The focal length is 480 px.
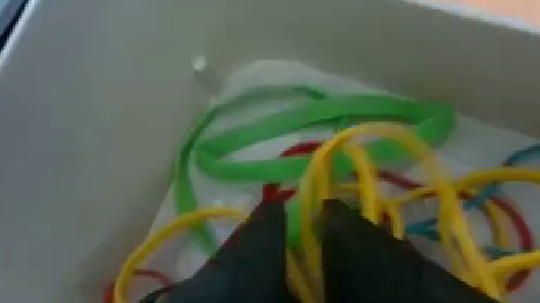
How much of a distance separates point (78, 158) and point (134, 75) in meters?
0.02

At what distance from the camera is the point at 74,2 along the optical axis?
88mm

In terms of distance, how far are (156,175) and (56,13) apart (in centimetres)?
6.5

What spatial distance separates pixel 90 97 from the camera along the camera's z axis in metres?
0.10

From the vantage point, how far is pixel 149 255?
14.4 cm

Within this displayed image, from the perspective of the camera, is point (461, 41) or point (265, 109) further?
point (265, 109)

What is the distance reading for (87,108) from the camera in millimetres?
103

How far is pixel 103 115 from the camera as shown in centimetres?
10.8

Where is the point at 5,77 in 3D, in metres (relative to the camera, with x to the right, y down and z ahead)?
(-0.047, -0.013, 0.081)

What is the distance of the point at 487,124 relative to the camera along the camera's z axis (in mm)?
139

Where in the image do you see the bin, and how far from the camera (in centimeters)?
(64, 134), 10.0 centimeters

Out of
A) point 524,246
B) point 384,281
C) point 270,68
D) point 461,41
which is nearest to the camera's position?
point 384,281

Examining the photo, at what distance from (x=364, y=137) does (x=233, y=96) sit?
4.4 cm

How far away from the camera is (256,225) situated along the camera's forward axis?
0.09 meters

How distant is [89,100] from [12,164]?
2.1cm

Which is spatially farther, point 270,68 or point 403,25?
point 270,68

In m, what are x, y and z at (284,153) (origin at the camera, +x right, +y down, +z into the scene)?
(0.004, 0.001, 0.144)

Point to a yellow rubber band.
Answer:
(415, 169)

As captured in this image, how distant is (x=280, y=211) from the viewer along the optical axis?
3.92 inches
